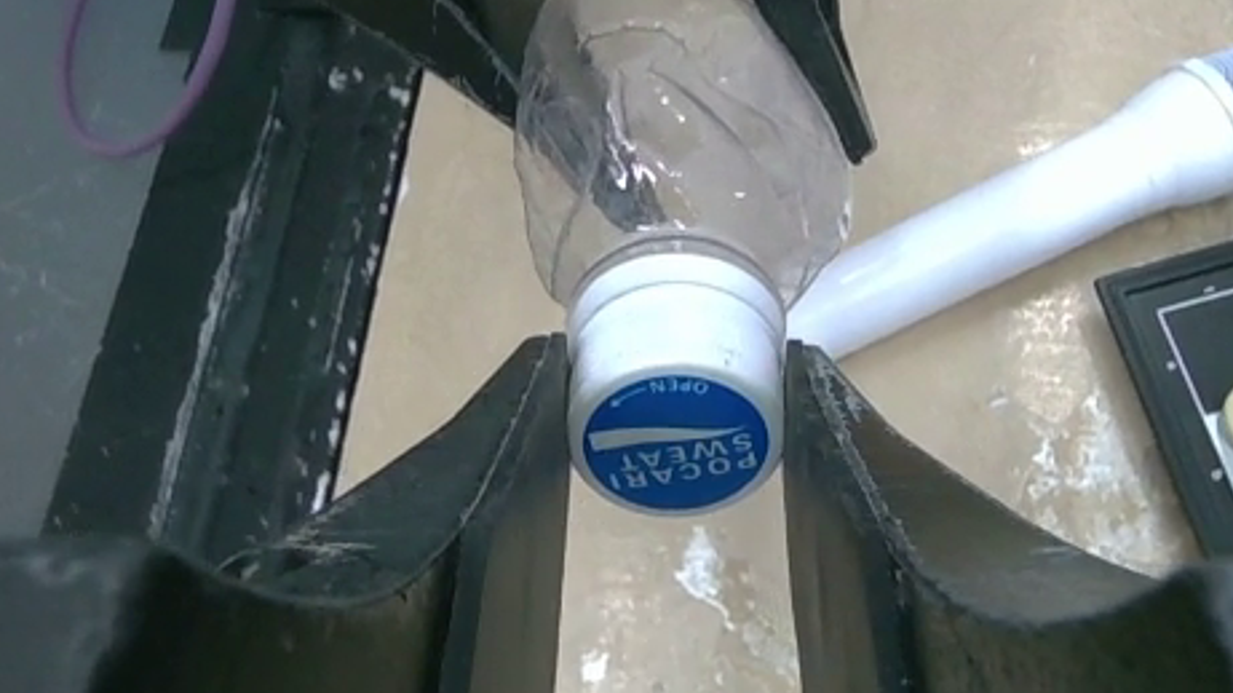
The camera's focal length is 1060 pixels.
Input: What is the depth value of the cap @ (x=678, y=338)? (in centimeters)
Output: 13.3 cm
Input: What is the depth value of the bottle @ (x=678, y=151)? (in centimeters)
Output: 16.2 cm
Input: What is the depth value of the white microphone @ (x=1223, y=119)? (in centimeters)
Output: 32.9 cm
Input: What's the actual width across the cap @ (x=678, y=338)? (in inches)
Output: 1.1 in
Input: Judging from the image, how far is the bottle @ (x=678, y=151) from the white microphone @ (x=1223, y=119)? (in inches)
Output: 9.4 in
